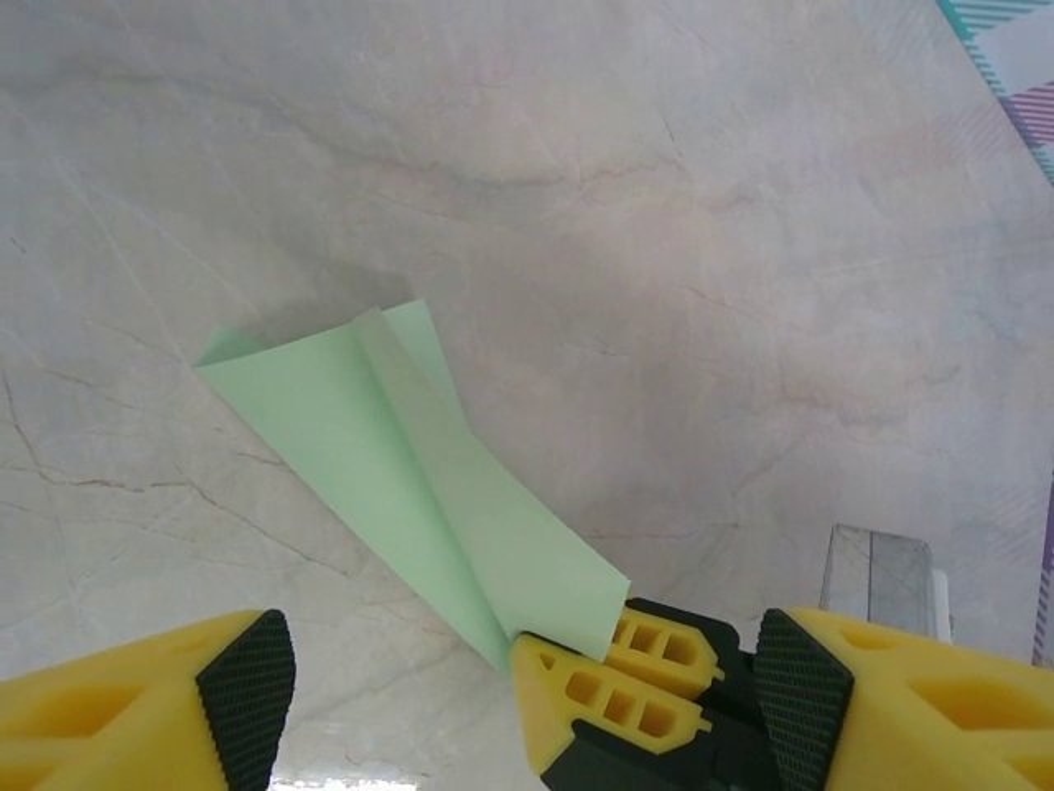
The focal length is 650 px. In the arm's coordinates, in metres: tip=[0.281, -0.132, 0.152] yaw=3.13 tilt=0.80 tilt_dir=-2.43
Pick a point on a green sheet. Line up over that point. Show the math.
Green sheet: pixel (353, 402)
Spot straight below the gripper: (256, 526)
Offset right in the image ≈ 0.031 m
Offset up in the image ≈ 0.038 m
Image right, in the arm's axes = (cos(yaw), sin(yaw)) = (cos(3.13), sin(3.13)) = (-1.000, 0.012)
Image up, in the arm's axes = (-sin(yaw), cos(yaw)) = (-0.012, -1.000)
Move = offset right × image right + offset up × image up = 0.031 × (-1.000, 0.012) + 0.038 × (-0.012, -1.000) = (-0.031, -0.038) m
Goal = tip + move = (0.281, -0.132) + (-0.031, -0.038) = (0.250, -0.170) m
Length of the move = √((-0.031)² + (-0.038)²) = 0.049 m
Lined up before moving (within 0.02 m)? 0.049 ≥ 0.02, so no
